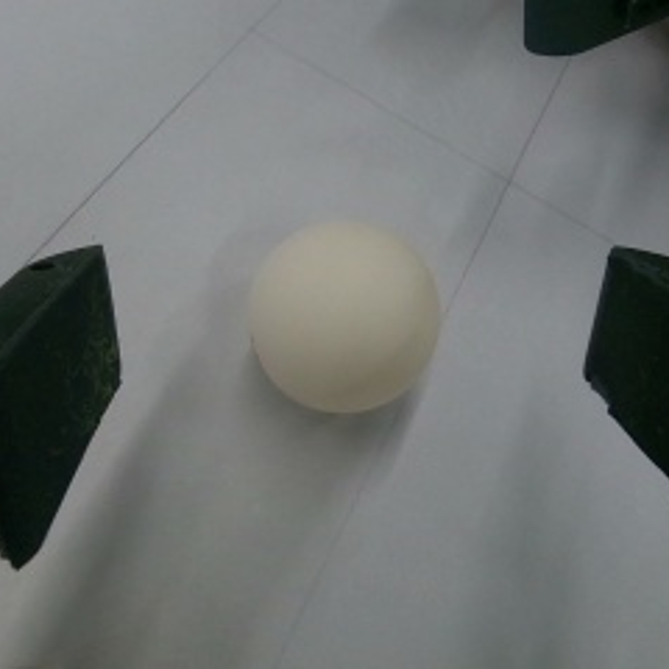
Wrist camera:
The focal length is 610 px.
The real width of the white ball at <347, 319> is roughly 38 mm.
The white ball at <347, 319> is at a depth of 110 mm.
